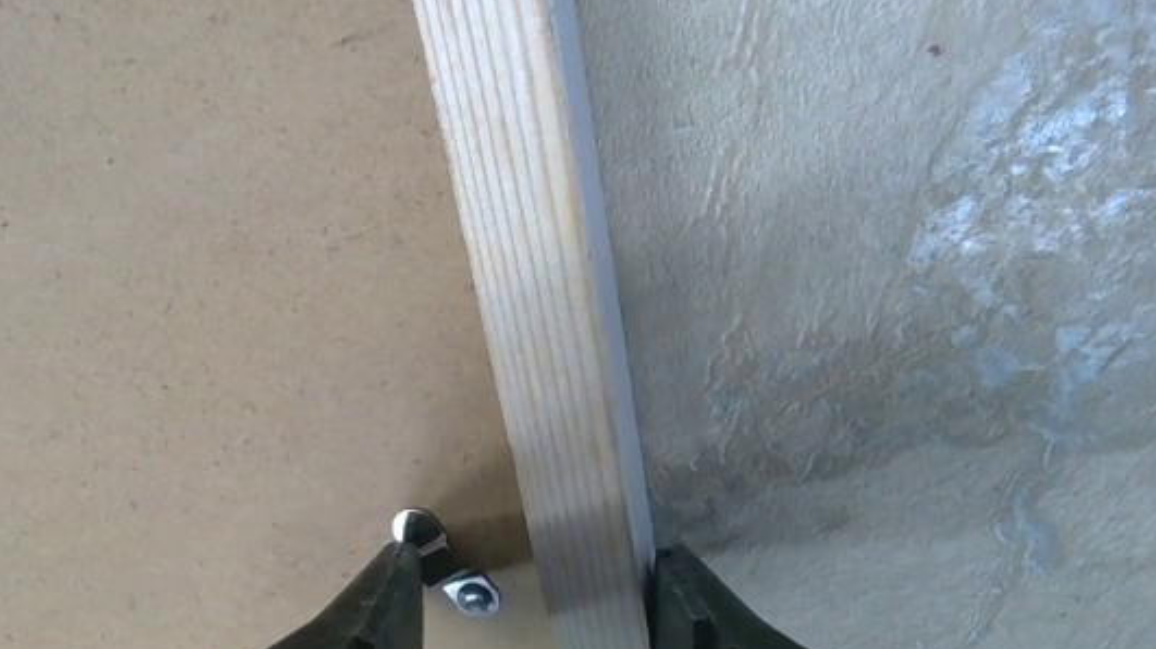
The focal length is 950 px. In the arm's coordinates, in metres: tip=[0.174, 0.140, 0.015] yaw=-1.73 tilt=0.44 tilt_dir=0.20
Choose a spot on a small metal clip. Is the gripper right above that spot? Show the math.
Small metal clip: at (449, 573)
Where the gripper would land: (540, 565)
Gap right in the picture ~ -0.017 m
Gap up in the picture ~ -0.008 m
Picture right, in the arm's axes = (cos(yaw), sin(yaw)) = (cos(-1.73), sin(-1.73)) = (-0.159, -0.987)
Picture up, in the arm's axes = (-sin(yaw), cos(yaw)) = (0.987, -0.159)
Move = gap right * picture right + gap up * picture up = -0.017 * (-0.159, -0.987) + (-0.008) * (0.987, -0.159) = (-0.005, 0.018) m
Goal = tip + move = (0.174, 0.140) + (-0.005, 0.018) = (0.169, 0.158) m
Distance to move = sqrt((-0.005)**2 + 0.018**2) = 0.019 m
Lined up (within 0.02 m)? 0.019 < 0.02, so yes
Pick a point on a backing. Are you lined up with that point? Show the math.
Backing: at (3, 258)
Where the gripper would land: (540, 565)
Gap right in the picture ~ -0.082 m
Gap up in the picture ~ 0.047 m
Picture right, in the arm's axes = (cos(yaw), sin(yaw)) = (cos(-1.73), sin(-1.73)) = (-0.159, -0.987)
Picture up, in the arm's axes = (-sin(yaw), cos(yaw)) = (0.987, -0.159)
Move = gap right * picture right + gap up * picture up = -0.082 * (-0.159, -0.987) + 0.047 * (0.987, -0.159) = (0.059, 0.073) m
Goal = tip + move = (0.174, 0.140) + (0.059, 0.073) = (0.233, 0.213) m
Distance to move = sqrt(0.059**2 + 0.073**2) = 0.094 m
Lined up (within 0.02 m)? 0.094 >= 0.02, so no
